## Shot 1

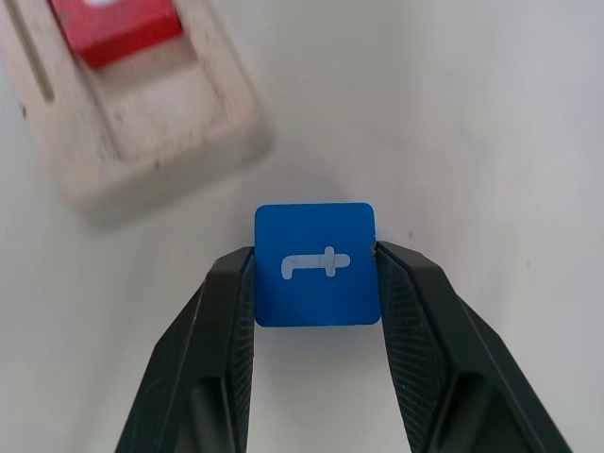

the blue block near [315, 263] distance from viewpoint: 0.093 metres
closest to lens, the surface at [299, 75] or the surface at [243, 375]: the surface at [243, 375]
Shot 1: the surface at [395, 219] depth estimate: 0.113 metres
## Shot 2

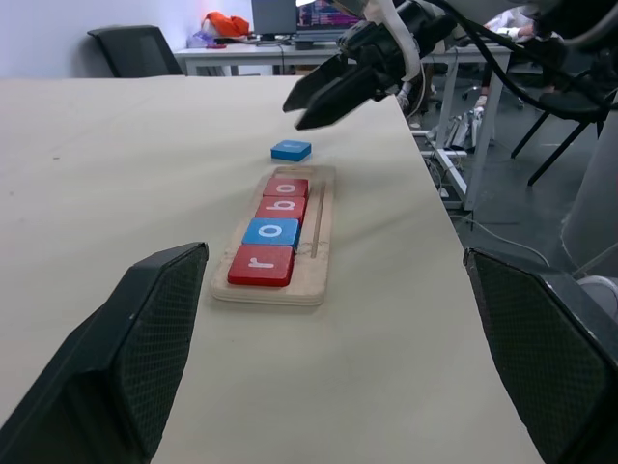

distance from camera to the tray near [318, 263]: 0.212 metres
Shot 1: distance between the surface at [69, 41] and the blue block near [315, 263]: 0.090 metres
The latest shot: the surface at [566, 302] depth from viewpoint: 0.066 metres
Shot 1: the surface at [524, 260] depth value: 0.111 metres
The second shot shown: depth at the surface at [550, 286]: 0.070 metres
